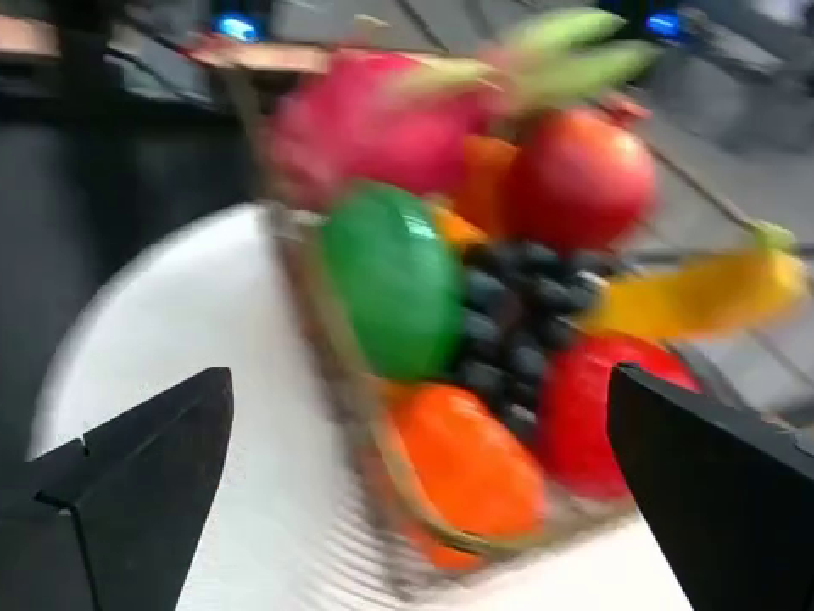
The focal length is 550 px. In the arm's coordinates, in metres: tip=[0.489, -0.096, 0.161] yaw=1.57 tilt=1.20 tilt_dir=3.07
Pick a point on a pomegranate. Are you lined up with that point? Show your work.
Pomegranate: at (579, 185)
Going straight down, the gripper lands at: (392, 487)
Gap right in the image ≈ 0.092 m
Gap up in the image ≈ 0.162 m
Image right, in the arm's axes = (cos(yaw), sin(yaw)) = (cos(1.57), sin(1.57)) = (0.001, 1.000)
Image up, in the arm's axes = (-sin(yaw), cos(yaw)) = (-1.000, 0.001)
Move = gap right × image right + gap up × image up = 0.092 × (0.001, 1.000) + 0.162 × (-1.000, 0.001) = (-0.162, 0.092) m
New position = tip + move = (0.489, -0.096) + (-0.162, 0.092) = (0.327, -0.004) m
Distance to move = √((-0.162)² + 0.092²) = 0.186 m
Lined up (within 0.02 m)? 0.186 ≥ 0.02, so no
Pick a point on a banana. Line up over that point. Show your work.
Banana: at (733, 289)
Going straight down, the gripper lands at: (392, 487)
Gap right in the image ≈ 0.143 m
Gap up in the image ≈ 0.100 m
Image right, in the arm's axes = (cos(yaw), sin(yaw)) = (cos(1.57), sin(1.57)) = (0.001, 1.000)
Image up, in the arm's axes = (-sin(yaw), cos(yaw)) = (-1.000, 0.001)
Move = gap right × image right + gap up × image up = 0.143 × (0.001, 1.000) + 0.100 × (-1.000, 0.001) = (-0.100, 0.143) m
New position = tip + move = (0.489, -0.096) + (-0.100, 0.143) = (0.389, 0.047) m
Distance to move = √((-0.100)² + 0.143²) = 0.174 m
Lined up before the move (within 0.02 m)? 0.174 ≥ 0.02, so no
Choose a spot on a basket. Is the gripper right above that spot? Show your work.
Basket: at (350, 408)
Going straight down, the gripper lands at: (392, 487)
Gap right in the image ≈ 0.003 m
Gap up in the image ≈ 0.107 m
Image right, in the arm's axes = (cos(yaw), sin(yaw)) = (cos(1.57), sin(1.57)) = (0.001, 1.000)
Image up, in the arm's axes = (-sin(yaw), cos(yaw)) = (-1.000, 0.001)
Move = gap right × image right + gap up × image up = 0.003 × (0.001, 1.000) + 0.107 × (-1.000, 0.001) = (-0.107, 0.003) m
New position = tip + move = (0.489, -0.096) + (-0.107, 0.003) = (0.382, -0.093) m
Distance to move = √((-0.107)² + 0.003²) = 0.107 m
Lined up (within 0.02 m)? 0.107 ≥ 0.02, so no
